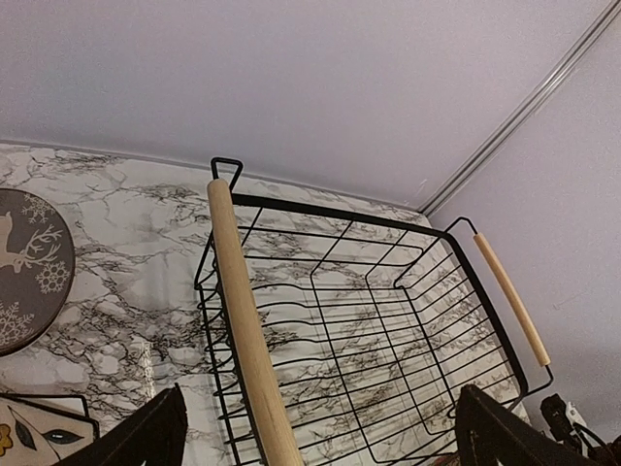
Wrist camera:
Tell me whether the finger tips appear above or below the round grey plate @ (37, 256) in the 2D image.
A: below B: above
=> A
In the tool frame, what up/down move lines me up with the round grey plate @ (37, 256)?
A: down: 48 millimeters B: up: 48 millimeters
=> A
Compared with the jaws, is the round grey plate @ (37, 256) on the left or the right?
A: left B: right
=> A
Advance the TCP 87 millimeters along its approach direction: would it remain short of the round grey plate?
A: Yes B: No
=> A
